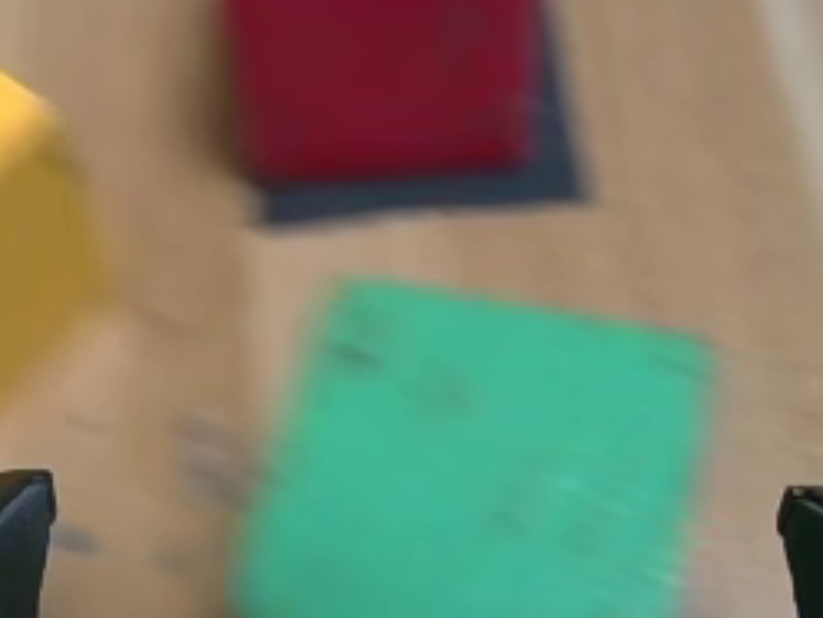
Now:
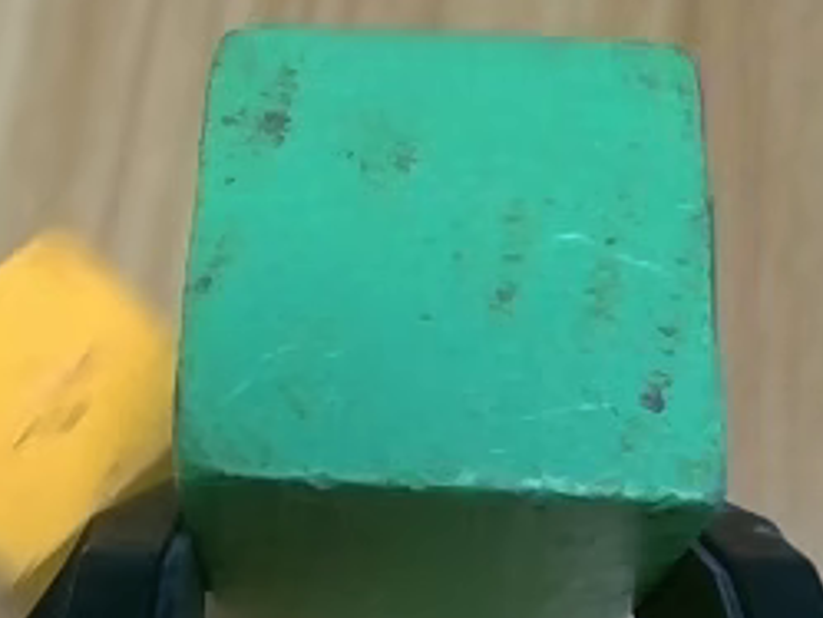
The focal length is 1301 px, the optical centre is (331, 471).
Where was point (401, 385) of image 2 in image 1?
moved
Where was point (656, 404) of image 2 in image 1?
moved
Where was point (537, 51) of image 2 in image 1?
moved
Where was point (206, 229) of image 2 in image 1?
moved
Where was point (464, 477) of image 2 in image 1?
moved
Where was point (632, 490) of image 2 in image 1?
moved
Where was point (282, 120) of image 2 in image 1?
moved
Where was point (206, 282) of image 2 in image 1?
moved
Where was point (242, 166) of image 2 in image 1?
moved
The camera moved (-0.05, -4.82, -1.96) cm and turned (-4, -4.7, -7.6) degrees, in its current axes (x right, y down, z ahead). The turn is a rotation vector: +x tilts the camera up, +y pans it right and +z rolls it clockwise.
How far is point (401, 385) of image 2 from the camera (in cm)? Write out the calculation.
Match in image 1: it moved, so can't triangulate
Depth: about 9.2 cm
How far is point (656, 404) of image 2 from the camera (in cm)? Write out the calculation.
Match in image 1: it moved, so can't triangulate
Depth: about 9.1 cm
